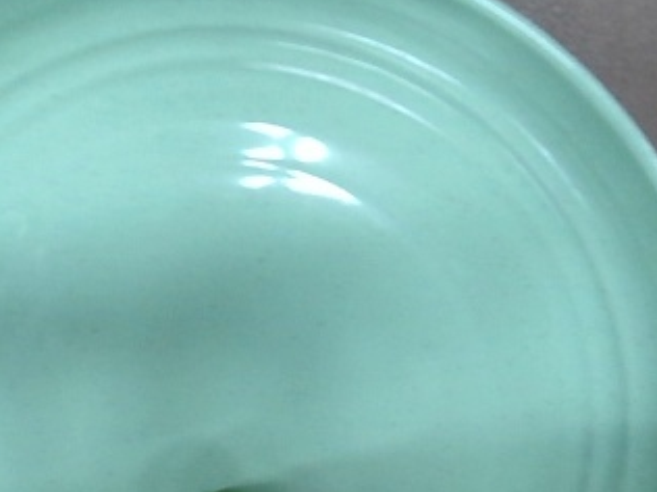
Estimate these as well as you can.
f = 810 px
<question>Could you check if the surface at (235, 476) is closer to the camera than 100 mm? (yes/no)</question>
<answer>no</answer>
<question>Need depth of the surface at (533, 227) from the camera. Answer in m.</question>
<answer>0.161 m</answer>
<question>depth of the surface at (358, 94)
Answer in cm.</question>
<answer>15.8 cm</answer>
